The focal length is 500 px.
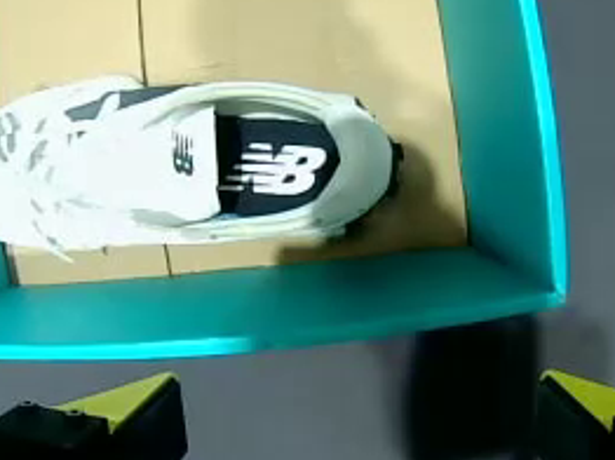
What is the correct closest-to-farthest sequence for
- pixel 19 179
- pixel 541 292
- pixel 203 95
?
pixel 541 292
pixel 203 95
pixel 19 179

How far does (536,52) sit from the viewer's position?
0.610 ft

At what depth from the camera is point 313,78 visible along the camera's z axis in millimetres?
323

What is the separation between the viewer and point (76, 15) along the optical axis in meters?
0.32

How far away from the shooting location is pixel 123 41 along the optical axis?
32.3cm

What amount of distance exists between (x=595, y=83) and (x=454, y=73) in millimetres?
121

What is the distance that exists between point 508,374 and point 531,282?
166 mm

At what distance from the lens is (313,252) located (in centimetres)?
33.8

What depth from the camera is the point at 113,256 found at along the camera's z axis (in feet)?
1.12

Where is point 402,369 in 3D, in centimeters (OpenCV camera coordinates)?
(6.8, 10.3, 35.2)

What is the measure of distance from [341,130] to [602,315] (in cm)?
26.9

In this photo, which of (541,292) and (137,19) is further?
(137,19)

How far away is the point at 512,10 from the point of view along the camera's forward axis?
0.633 feet

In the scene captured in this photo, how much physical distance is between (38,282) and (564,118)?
0.42m

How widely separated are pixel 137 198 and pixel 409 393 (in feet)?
0.79

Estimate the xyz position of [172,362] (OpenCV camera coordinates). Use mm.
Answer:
(-103, 100, 357)

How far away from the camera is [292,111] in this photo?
26.5 cm

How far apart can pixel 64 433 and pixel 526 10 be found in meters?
0.22

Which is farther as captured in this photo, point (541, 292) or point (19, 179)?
point (19, 179)

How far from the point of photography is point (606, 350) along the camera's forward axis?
345 millimetres

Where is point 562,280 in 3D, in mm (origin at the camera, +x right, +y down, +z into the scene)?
(111, 23, 198)

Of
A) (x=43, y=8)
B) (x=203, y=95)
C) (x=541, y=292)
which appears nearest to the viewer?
(x=541, y=292)

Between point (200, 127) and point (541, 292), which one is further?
point (200, 127)
